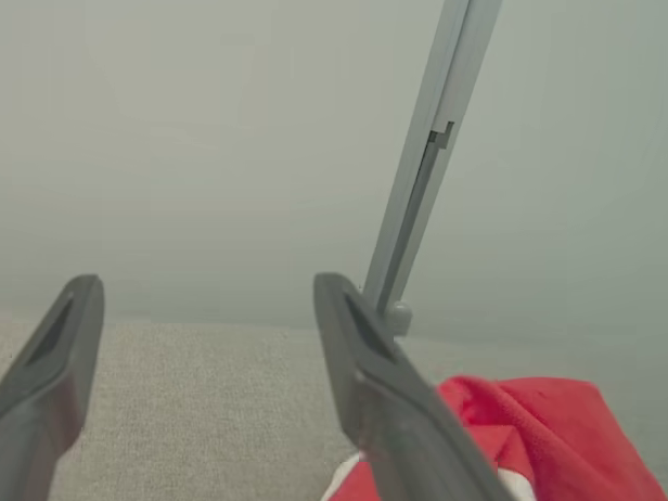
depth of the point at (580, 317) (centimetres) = 90
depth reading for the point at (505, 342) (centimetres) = 89
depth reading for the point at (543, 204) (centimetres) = 79
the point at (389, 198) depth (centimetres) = 73
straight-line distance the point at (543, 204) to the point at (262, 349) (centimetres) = 53
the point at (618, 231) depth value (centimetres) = 84
